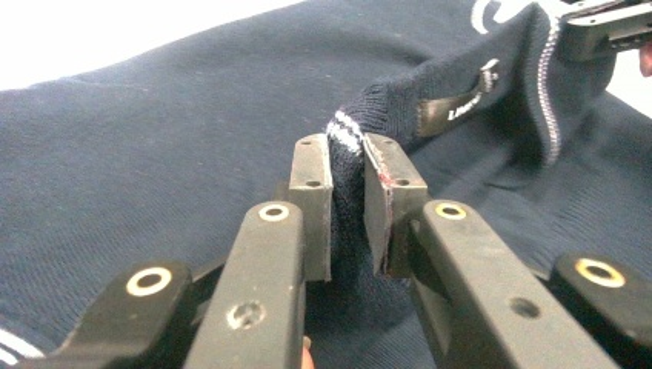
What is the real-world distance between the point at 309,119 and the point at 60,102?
0.491ft

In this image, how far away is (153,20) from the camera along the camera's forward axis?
272 millimetres

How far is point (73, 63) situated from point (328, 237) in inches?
9.54

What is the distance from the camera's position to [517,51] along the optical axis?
18.0 cm

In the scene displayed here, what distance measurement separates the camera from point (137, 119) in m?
0.197

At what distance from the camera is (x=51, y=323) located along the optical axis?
0.128 m

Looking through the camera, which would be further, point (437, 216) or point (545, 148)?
point (545, 148)

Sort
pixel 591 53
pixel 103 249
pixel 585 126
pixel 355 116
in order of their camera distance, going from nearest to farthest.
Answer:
pixel 355 116
pixel 103 249
pixel 591 53
pixel 585 126

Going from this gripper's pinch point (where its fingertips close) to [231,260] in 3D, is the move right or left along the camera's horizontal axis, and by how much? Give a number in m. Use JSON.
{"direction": "left", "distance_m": 0.022}

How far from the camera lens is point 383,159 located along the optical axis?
97mm

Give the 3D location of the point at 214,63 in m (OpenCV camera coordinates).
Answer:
(-0.079, -0.086, 0.235)

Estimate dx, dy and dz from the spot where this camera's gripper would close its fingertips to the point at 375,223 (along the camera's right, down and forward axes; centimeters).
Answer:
(0.9, 1.6, -1.3)

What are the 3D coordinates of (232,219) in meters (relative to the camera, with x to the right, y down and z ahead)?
(-0.047, 0.017, 0.168)

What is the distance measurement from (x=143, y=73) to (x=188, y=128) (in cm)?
6.0

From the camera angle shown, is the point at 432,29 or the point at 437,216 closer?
the point at 437,216

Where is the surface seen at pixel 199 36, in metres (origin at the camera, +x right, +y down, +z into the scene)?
(-0.094, -0.110, 0.245)

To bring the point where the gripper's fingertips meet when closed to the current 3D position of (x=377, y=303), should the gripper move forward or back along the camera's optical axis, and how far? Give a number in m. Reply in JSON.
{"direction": "forward", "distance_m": 0.029}

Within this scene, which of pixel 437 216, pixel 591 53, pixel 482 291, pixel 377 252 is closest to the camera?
pixel 482 291

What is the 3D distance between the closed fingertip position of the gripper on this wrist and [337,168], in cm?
0.2

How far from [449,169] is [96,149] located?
0.669ft

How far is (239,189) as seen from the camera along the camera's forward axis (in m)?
0.178

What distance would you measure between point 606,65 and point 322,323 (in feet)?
0.773

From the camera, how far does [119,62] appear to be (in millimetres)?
226

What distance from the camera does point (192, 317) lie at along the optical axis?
6.1 cm

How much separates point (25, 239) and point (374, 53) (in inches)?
9.97

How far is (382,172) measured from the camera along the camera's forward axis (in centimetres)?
9.1

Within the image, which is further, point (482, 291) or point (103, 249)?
point (103, 249)
